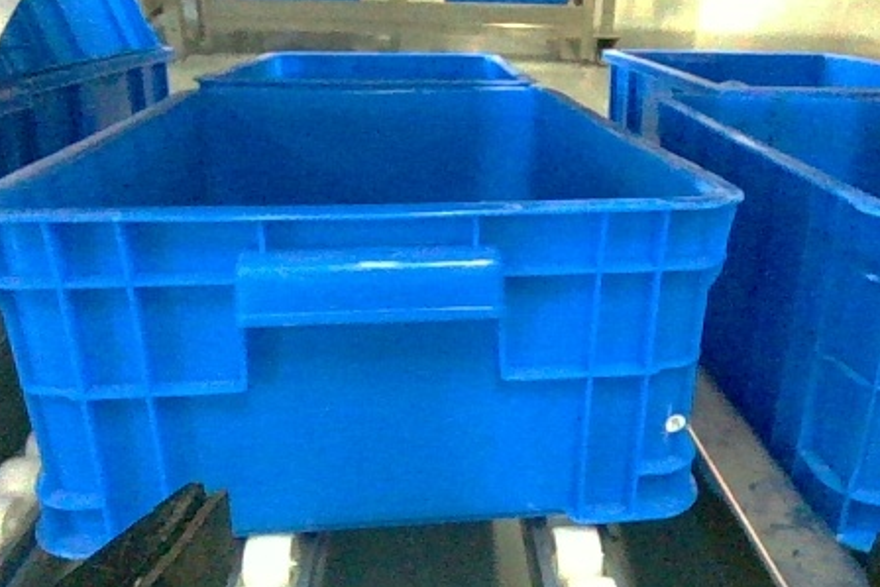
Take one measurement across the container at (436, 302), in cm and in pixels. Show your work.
True size ≈ 28.8 cm
Edges: (8, 330), (708, 285)
Apparent size = √((708 − 8)² + (330 − 285)²) = 701 px
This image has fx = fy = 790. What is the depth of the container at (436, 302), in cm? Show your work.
Distance from the camera = focal length × true size / apparent size = 790 × 28.8 / 701 = 32.5 cm
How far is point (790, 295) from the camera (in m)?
0.402
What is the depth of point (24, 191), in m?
0.340
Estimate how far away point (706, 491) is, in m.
0.399
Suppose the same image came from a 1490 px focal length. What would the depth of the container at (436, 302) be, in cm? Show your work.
Distance from the camera = focal length × true size / apparent size = 1490 × 28.8 / 701 = 61.2 cm
